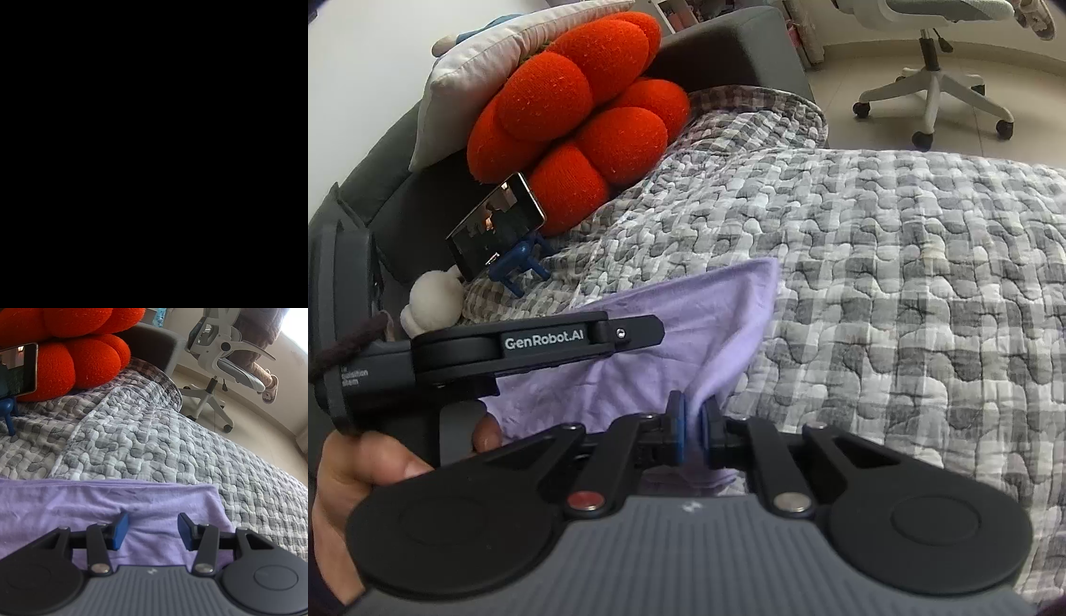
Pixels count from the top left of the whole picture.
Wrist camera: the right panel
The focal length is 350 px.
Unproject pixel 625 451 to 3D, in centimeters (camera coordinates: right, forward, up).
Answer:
(-1.5, 7.9, -3.2)

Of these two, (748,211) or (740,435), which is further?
(748,211)

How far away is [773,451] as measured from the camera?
7.9cm

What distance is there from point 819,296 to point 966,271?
9.9 cm

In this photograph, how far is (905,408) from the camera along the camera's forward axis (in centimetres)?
14.7

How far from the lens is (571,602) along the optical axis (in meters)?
0.034

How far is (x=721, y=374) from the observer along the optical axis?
6.29 inches

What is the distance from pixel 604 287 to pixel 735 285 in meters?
0.146

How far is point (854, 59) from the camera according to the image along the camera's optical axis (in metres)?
1.329

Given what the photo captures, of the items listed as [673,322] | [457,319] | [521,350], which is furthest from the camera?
[457,319]

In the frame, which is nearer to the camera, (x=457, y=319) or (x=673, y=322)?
(x=673, y=322)

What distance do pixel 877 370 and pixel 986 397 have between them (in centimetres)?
6.4

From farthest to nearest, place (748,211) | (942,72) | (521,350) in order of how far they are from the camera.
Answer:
(942,72) → (748,211) → (521,350)

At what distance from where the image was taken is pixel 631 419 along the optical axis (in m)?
0.100

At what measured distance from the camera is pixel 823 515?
54 mm

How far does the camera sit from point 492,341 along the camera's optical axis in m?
0.120

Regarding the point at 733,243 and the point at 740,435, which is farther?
the point at 733,243

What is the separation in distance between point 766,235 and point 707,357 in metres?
0.113

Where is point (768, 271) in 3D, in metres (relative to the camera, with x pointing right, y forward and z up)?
(0.053, 0.228, 0.029)

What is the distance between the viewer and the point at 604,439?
0.086 meters

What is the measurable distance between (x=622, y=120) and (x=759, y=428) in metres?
0.453

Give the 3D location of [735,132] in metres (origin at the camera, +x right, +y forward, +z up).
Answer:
(0.063, 0.431, 0.250)

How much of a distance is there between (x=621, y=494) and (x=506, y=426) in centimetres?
25.3
